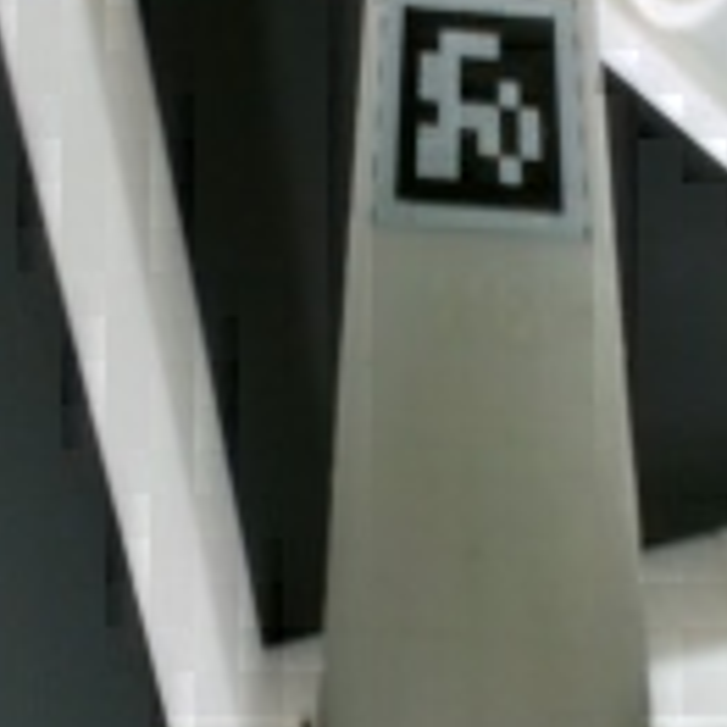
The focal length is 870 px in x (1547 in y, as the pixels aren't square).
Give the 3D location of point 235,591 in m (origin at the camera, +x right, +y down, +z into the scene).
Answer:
(-0.039, 0.039, 0.271)

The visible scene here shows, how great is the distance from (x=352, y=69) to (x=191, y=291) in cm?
6.0

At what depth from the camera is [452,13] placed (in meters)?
0.102

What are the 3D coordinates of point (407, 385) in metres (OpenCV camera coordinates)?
(0.004, 0.001, 0.087)

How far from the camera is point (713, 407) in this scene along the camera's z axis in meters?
0.257

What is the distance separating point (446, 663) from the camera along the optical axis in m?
0.078

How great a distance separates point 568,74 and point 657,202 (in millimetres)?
150

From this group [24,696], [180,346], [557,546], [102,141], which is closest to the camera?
[557,546]

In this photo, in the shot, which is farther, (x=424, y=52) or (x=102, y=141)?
(x=102, y=141)

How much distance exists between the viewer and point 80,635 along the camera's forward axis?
298mm

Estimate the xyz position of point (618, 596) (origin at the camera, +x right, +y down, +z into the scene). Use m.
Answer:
(0.024, 0.012, 0.080)

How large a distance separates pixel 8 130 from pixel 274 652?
122 millimetres

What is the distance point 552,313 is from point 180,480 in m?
0.165

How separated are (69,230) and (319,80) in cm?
6.6

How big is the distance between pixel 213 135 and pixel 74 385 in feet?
0.213

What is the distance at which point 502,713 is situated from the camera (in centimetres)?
7.6

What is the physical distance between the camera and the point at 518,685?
0.253 feet

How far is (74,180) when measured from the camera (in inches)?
8.34

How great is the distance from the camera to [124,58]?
0.715 feet

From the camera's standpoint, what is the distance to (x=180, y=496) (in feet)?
0.785

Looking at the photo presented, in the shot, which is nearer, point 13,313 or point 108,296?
point 108,296

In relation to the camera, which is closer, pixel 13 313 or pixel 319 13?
pixel 319 13

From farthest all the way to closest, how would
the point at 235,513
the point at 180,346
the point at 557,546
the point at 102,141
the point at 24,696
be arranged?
the point at 24,696 → the point at 235,513 → the point at 180,346 → the point at 102,141 → the point at 557,546
